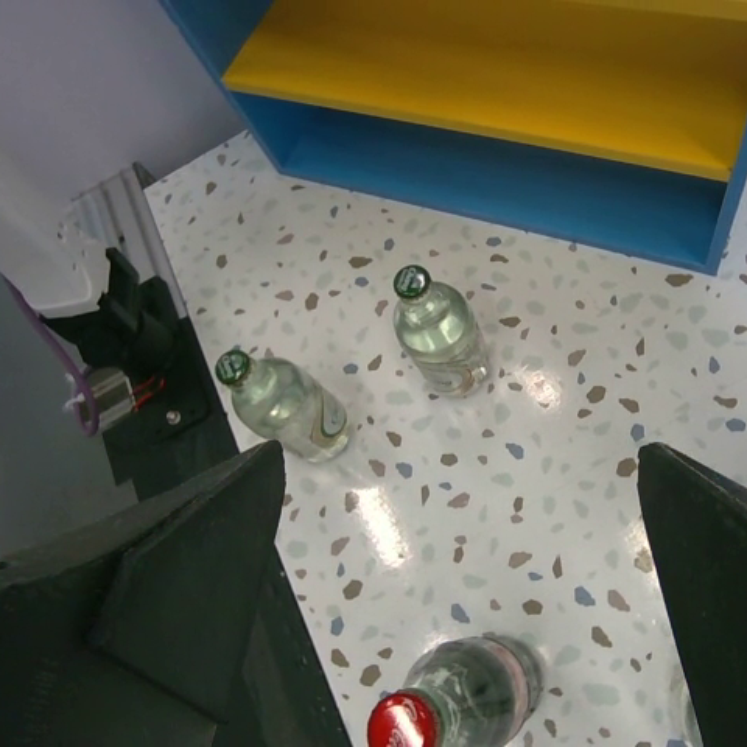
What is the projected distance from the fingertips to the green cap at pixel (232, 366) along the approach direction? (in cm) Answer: I'd say 20.7 cm.
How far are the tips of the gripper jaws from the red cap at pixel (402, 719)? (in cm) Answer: Estimated at 13.3 cm.
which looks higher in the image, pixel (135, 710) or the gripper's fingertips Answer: The gripper's fingertips are higher in the image.
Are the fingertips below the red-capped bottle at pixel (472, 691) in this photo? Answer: No.
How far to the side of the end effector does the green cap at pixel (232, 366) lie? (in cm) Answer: I'd say 16.5 cm to the left.
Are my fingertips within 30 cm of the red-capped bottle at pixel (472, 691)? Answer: Yes
